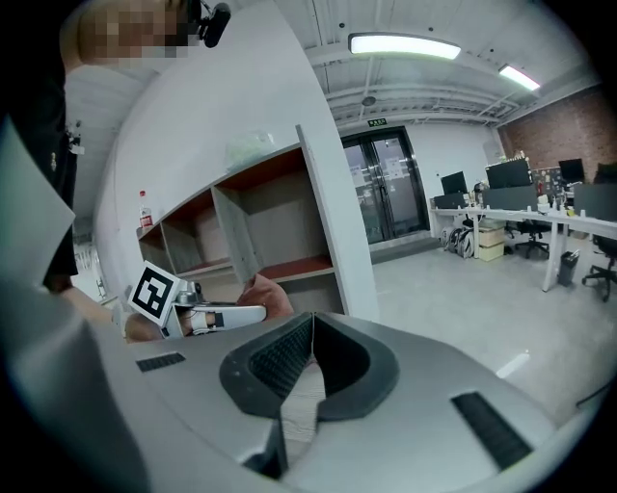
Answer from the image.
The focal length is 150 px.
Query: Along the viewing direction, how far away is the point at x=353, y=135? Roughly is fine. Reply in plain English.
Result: From where the picture was taken, the point at x=353, y=135 is about 2.5m away.
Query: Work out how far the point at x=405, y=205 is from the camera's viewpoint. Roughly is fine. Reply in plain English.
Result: The z-distance from the camera to the point at x=405, y=205 is 2.7m.
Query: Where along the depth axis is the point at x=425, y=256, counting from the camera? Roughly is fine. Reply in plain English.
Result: Relative to the camera, the point at x=425, y=256 sits at a depth of 2.2m.
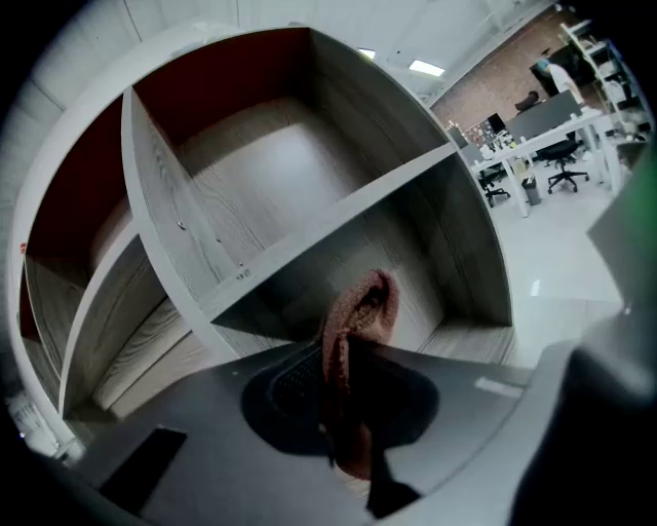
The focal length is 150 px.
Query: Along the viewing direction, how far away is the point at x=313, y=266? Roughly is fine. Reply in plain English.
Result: From where the picture was taken, the point at x=313, y=266 is about 0.2m away.
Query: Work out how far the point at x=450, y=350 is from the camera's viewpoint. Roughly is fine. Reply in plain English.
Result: The z-distance from the camera to the point at x=450, y=350 is 0.2m.
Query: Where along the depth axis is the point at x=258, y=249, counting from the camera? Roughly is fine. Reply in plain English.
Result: Relative to the camera, the point at x=258, y=249 sits at a depth of 0.2m.
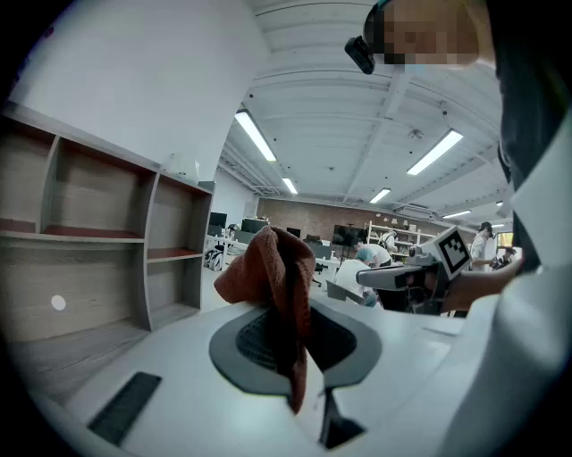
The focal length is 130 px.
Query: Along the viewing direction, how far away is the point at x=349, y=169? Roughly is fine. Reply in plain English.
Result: From where the picture was taken, the point at x=349, y=169 is about 3.0m away.
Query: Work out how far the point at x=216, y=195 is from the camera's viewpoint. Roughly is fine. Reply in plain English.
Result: The z-distance from the camera to the point at x=216, y=195 is 3.6m.
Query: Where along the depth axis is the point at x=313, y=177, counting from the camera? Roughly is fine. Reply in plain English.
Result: Relative to the camera, the point at x=313, y=177 sits at a depth of 3.8m.
